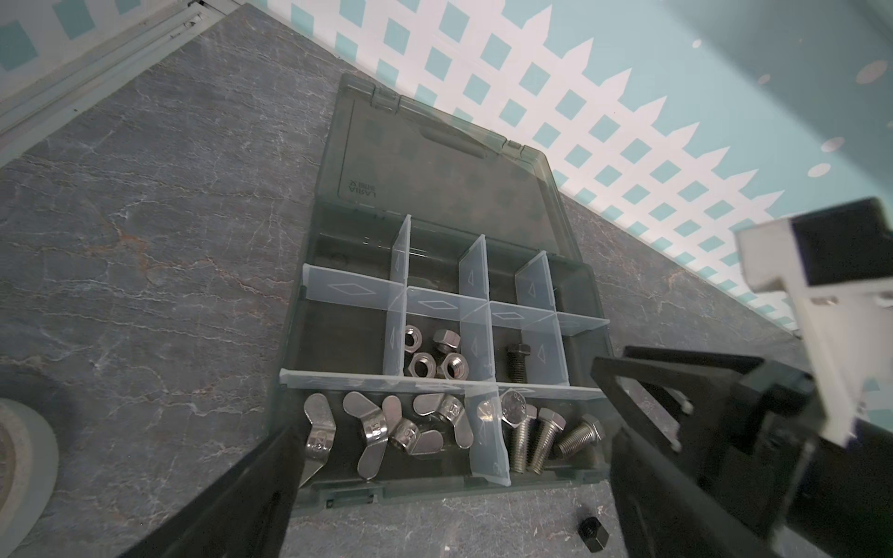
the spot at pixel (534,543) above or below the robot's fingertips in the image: Below
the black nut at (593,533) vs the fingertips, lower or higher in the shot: Lower
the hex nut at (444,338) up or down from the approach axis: Down
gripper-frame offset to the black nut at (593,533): Right 0.120 meters, then down 0.215 meters, then forward 0.078 meters
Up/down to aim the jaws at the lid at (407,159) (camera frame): Up
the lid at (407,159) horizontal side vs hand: Left
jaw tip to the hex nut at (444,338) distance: 0.174 meters
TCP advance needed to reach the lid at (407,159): 0.319 meters
